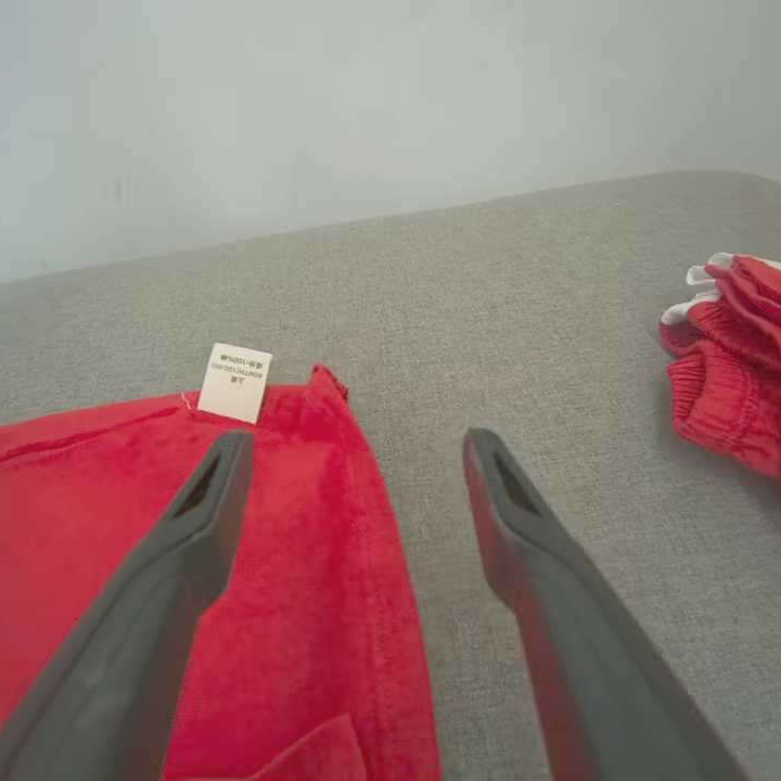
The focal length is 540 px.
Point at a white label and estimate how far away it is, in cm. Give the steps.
Position in the image: (238, 367)
Edge pixels: (226, 415), (243, 348)
Span in the image = sqrt((243 - 226)**2 + (415 - 348)**2) = 69 px
Actual span ~ 2.9 cm
Depth = focal length * actual span / span in the image = 540 * 2.9 / 69 = 22.7 cm
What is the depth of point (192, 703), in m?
0.163
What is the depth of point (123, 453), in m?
0.229
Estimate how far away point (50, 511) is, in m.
0.214
